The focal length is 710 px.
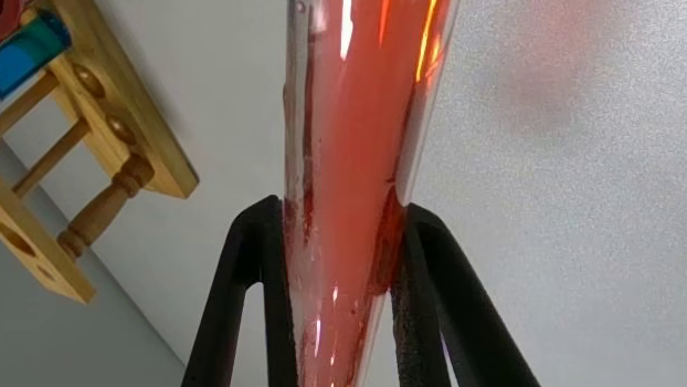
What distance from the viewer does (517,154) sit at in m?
0.23

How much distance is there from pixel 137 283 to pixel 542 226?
0.41 m

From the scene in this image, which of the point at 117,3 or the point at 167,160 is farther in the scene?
the point at 167,160

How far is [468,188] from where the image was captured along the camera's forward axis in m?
0.25

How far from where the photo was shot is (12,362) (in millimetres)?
548

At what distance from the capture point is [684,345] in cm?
24.9

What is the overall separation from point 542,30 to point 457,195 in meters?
0.08

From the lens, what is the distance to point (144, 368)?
659mm

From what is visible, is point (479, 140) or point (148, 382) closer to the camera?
point (479, 140)

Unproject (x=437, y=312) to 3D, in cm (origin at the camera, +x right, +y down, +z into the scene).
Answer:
(1.4, 1.8, 10.8)

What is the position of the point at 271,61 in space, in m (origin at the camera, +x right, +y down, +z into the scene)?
(-0.027, -0.048, 0.262)

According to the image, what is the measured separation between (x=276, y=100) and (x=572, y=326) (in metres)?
0.14

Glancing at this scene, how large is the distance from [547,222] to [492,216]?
0.81 inches

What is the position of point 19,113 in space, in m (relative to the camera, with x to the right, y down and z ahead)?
(-0.154, -0.038, 0.330)

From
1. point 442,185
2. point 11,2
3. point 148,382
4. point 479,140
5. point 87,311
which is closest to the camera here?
point 11,2

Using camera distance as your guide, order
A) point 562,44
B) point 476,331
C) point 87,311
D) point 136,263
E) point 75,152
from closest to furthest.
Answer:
point 476,331 < point 562,44 < point 75,152 < point 136,263 < point 87,311

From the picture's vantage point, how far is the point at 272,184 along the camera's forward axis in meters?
0.33

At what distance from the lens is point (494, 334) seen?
100 millimetres

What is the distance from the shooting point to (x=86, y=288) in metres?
0.32

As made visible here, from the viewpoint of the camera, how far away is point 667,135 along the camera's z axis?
0.634 ft

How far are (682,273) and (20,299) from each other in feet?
1.60

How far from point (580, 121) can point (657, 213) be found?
37mm

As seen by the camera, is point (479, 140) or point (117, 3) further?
point (117, 3)
